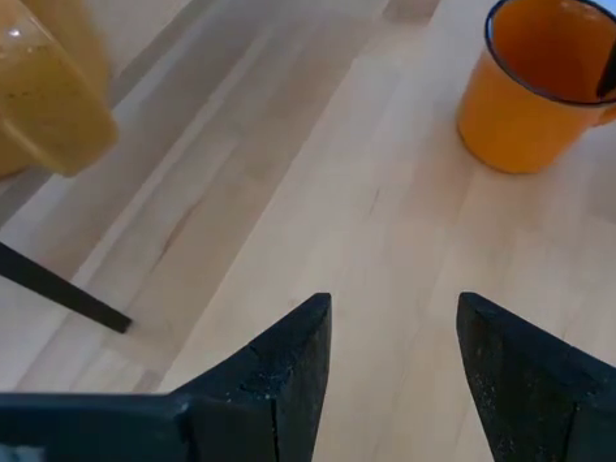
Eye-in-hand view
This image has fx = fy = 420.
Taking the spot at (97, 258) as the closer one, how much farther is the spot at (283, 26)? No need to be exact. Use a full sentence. The distance from the camera to the spot at (283, 26) minus the distance to the spot at (97, 258) comes out to 10 cm.
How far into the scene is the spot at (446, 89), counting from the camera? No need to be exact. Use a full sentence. Measured from the camera, the spot at (446, 89) is 38 cm away.
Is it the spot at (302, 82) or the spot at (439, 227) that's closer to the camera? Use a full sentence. Measured from the camera, the closer of the spot at (302, 82) and the spot at (439, 227) is the spot at (439, 227).
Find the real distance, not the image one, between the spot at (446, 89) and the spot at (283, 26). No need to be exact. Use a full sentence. distance from the spot at (446, 89) to the spot at (283, 26) is roughly 17 cm
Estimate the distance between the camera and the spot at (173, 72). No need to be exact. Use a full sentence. The depth at the spot at (173, 72) is 39 cm.
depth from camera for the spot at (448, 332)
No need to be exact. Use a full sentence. The spot at (448, 332) sits 28 cm from the camera.
